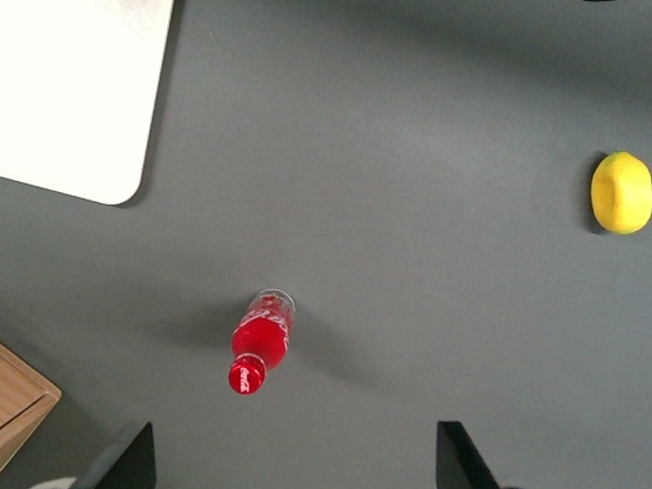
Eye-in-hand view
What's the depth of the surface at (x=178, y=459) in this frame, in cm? approximately 59.7 cm
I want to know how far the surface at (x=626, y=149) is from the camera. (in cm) approximately 53.6 cm
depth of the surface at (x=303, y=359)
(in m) approximately 0.575 m
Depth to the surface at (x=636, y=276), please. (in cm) approximately 55.9 cm
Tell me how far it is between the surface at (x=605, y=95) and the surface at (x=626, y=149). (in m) approximately 0.064 m
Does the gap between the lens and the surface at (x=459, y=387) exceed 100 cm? no
